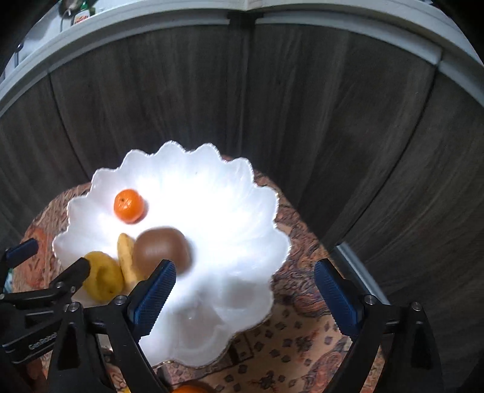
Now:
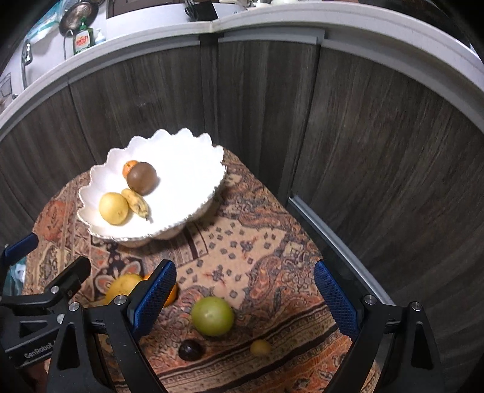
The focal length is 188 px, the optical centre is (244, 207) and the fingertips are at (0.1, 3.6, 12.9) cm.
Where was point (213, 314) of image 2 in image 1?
out of view
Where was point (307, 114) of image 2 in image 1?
[399, 157]
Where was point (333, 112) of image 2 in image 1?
[437, 169]
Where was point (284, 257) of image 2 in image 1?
[345, 351]
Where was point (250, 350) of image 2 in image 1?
out of view
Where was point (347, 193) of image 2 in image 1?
[419, 266]
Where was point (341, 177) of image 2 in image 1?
[419, 249]
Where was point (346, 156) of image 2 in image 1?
[433, 228]
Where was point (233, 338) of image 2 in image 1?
out of view
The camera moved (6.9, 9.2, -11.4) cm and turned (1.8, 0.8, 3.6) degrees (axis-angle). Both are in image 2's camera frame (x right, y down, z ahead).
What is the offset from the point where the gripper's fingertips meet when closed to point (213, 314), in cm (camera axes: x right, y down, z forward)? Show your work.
In image 1: out of view, so can't triangulate
Depth ≈ 16.7 cm
Right of the camera ≈ -3.2 cm
Down from the camera ≈ 10.8 cm
From the fingertips = (right, down, depth) − fingertips = (-3.2, 10.8, 16.7) − (0.1, 3.6, 12.9) = (-3.3, 7.2, 3.8) cm
Between the fingers? no
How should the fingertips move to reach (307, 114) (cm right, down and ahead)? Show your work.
In image 1: (399, 157)
Lens distortion: too large to triangulate
Depth ≈ 27.4 cm
Right of the camera ≈ 10.5 cm
Down from the camera ≈ -15.7 cm
From the fingertips = (right, down, depth) − fingertips = (10.5, -15.7, 27.4) − (0.1, 3.6, 12.9) = (10.4, -19.3, 14.5) cm
Between the fingers? no
